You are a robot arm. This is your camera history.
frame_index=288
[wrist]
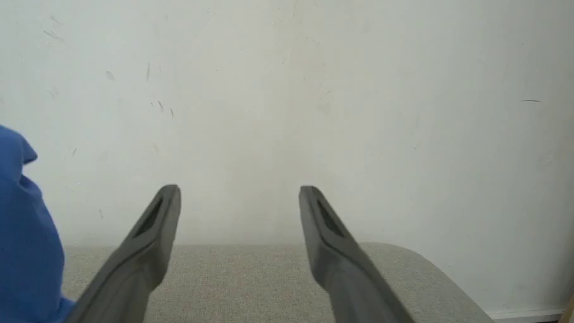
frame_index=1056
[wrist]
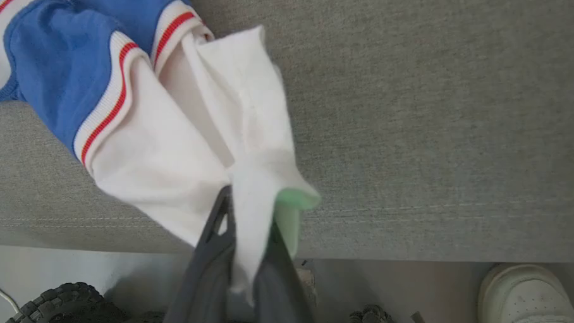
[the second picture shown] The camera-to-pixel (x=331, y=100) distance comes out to 17 centimeters.
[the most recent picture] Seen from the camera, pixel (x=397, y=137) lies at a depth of 16 centimeters.
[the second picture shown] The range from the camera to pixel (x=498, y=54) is 15 centimeters.
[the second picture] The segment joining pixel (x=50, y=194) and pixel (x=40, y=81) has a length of 10 centimeters.
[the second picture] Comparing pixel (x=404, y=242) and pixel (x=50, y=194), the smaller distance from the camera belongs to pixel (x=404, y=242).
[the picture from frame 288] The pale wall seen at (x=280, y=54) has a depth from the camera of 51 centimeters.
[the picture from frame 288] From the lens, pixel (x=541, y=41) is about 56 centimeters away.
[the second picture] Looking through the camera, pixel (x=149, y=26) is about 16 centimeters away.
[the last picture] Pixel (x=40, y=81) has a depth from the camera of 15 centimeters.
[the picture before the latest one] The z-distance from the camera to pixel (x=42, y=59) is 46 centimeters.
